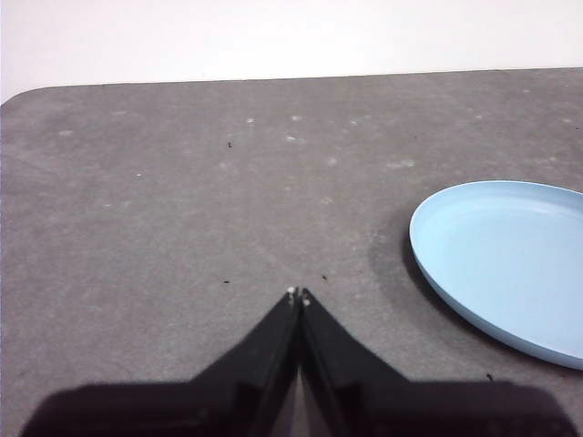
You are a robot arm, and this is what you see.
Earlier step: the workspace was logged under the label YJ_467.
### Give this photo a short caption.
Gripper above a speckled surface with a plate

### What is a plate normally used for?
Serving food

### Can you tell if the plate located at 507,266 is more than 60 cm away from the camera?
No

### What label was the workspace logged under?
The workspace was logged under the label YJ_467.

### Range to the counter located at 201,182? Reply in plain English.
From the lens, the counter located at 201,182 is about 42.5 cm away.

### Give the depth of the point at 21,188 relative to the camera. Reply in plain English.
The depth of the point at 21,188 is 41.3 cm.

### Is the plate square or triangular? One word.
Round

